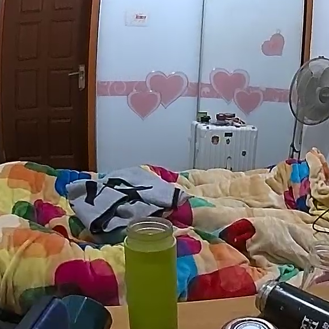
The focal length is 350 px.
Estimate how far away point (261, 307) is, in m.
0.514
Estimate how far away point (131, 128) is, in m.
2.362
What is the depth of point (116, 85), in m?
2.245
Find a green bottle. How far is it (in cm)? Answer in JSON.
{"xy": [150, 287], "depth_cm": 39.9}
